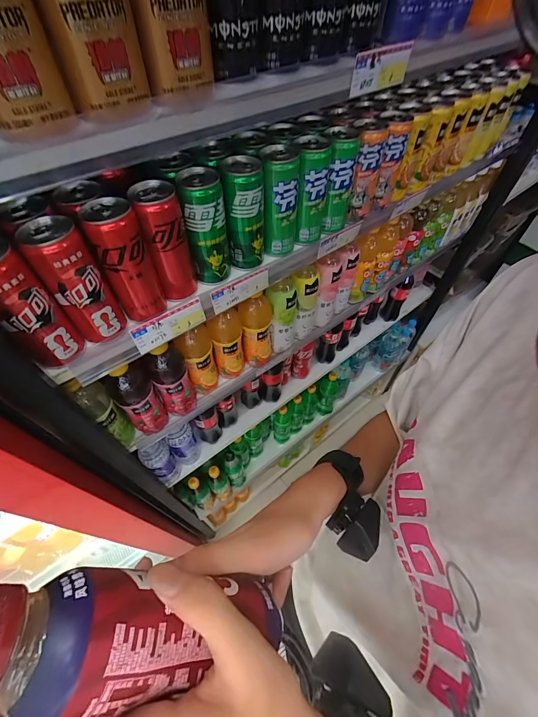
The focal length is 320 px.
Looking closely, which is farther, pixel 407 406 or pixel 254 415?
pixel 254 415

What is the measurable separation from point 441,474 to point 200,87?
1.322 ft

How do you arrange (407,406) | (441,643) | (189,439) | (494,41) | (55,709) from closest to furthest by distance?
1. (55,709)
2. (441,643)
3. (407,406)
4. (494,41)
5. (189,439)

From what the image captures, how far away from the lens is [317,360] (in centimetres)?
102.3

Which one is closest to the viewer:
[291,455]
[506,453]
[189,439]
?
[506,453]

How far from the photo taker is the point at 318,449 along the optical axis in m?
1.61

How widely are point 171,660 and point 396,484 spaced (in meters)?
0.23

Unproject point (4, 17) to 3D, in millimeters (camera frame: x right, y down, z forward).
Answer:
(-172, -221, 205)

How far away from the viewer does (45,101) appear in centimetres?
23.9

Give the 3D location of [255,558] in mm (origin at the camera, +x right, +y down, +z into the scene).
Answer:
(-9, 134, 213)

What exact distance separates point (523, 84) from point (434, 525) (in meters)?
0.85

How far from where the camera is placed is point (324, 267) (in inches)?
24.81

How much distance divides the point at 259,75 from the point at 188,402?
0.48 metres

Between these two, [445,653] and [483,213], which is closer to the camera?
[445,653]

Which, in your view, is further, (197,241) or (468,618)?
(197,241)

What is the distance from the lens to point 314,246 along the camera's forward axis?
534mm

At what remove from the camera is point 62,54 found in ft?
0.79

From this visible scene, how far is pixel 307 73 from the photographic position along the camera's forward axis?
1.110ft

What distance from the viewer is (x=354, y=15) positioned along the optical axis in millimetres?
343

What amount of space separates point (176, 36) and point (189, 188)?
12.6 centimetres

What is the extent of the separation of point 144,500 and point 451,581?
1.934ft

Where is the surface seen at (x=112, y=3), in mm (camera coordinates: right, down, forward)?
(-115, -261, 233)

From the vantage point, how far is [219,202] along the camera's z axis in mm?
393
